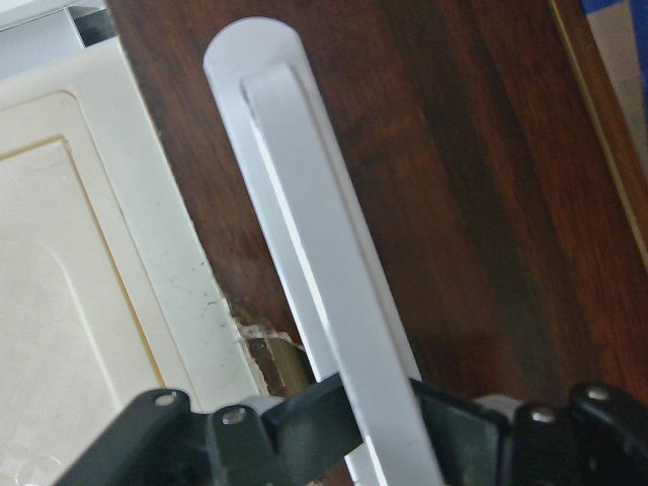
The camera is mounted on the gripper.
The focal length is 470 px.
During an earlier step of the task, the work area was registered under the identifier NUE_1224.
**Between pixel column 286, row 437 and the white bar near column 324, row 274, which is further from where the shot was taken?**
white bar near column 324, row 274

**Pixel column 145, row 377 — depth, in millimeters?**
213

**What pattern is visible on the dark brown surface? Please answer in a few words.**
Streaked wood grain

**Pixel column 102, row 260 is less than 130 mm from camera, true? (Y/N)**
N.

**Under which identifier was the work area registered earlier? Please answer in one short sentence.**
The work area was registered under the identifier NUE_1224.

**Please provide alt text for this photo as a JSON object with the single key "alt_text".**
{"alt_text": "A long, pale bar with a rounded end extends over a dark brown surface, with a cream-coloured panel to the left."}

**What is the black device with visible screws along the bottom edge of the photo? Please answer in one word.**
Gripper

